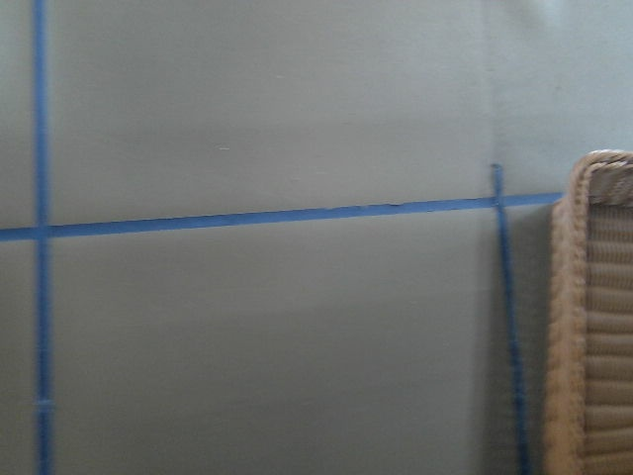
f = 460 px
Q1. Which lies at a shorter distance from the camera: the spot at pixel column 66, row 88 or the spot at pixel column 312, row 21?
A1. The spot at pixel column 66, row 88 is nearer.

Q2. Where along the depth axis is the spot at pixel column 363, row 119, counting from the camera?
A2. About 41.2 cm from the camera.

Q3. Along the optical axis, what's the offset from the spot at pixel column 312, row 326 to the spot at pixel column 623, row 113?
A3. The spot at pixel column 623, row 113 is 6.5 cm farther back.

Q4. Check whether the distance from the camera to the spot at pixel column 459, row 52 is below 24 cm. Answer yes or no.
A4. no

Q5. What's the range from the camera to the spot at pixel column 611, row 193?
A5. About 40.0 cm from the camera.

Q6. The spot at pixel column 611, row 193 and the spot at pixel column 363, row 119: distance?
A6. They're about 22.6 cm apart.

